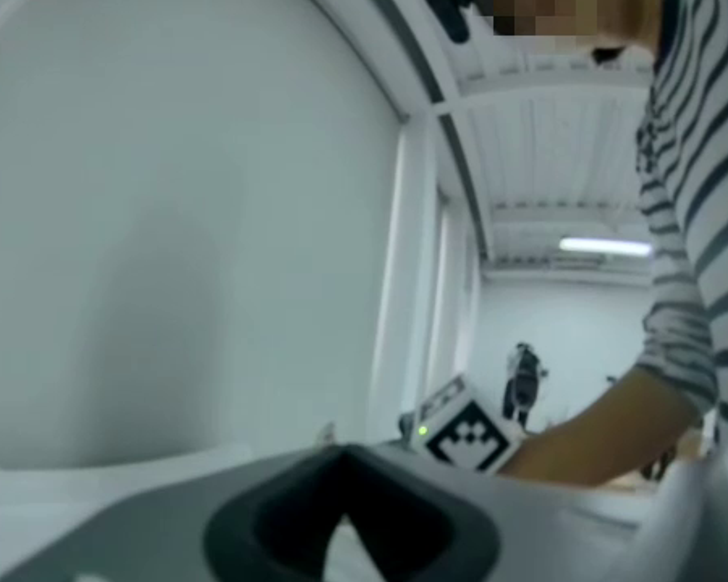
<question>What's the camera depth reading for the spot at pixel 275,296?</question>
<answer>0.649 meters</answer>
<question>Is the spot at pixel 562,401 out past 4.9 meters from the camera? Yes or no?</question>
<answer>No</answer>
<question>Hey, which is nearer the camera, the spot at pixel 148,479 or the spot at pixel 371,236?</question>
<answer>The spot at pixel 148,479</answer>
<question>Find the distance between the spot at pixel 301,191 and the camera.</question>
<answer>0.743 meters</answer>
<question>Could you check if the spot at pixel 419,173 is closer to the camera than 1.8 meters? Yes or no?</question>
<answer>Yes</answer>
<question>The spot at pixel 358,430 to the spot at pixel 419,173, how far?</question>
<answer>1.403 meters</answer>
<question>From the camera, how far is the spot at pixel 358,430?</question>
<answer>1.028 meters</answer>
